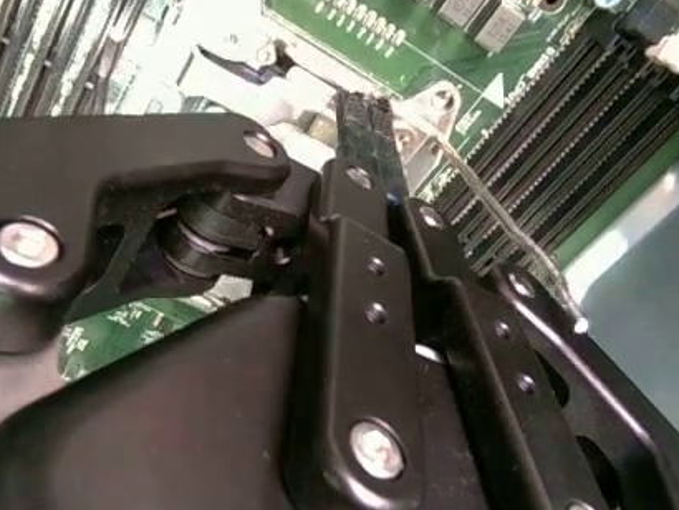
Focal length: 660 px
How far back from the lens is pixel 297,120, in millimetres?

Around 157 mm.

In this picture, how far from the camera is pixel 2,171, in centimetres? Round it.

It's 8 cm away.

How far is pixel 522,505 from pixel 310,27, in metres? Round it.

It's about 0.11 m.

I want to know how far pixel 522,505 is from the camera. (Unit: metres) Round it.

Approximately 0.08 m.

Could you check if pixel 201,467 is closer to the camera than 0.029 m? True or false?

false

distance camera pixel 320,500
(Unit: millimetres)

I'd estimate 64 mm.

